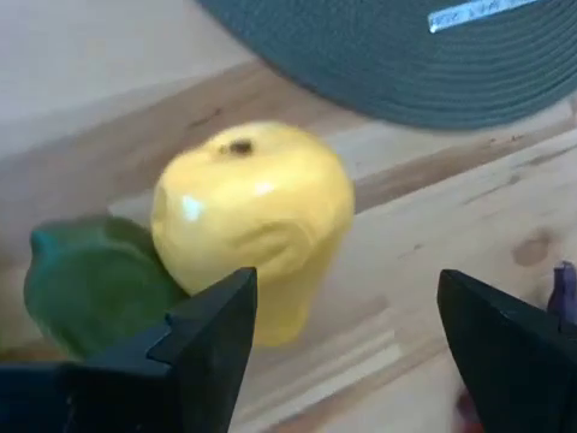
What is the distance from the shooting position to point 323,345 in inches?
8.00

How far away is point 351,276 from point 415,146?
0.259ft

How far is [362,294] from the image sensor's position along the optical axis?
0.677ft

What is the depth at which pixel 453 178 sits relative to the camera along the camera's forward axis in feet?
0.709

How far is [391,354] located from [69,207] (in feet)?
0.575

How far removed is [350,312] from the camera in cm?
20.5

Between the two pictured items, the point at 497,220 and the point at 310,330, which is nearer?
the point at 310,330

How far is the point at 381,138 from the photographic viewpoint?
0.667ft

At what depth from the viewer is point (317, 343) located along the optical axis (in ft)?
0.663

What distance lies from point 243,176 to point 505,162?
0.566 ft

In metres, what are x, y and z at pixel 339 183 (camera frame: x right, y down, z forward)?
(0.019, -0.012, 0.144)

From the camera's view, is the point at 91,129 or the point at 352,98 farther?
the point at 352,98

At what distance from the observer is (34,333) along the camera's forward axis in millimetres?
170

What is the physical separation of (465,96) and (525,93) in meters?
0.045

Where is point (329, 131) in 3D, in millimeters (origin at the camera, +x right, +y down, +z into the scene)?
(21, -43, 196)

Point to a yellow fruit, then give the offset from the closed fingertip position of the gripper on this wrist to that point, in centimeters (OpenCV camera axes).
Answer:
[253, 225], offset (-3.1, -1.7, 2.4)

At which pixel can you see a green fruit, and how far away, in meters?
(89,285), 0.144 meters

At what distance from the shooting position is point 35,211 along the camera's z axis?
0.168 m

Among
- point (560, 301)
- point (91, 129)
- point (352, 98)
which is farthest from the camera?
point (560, 301)
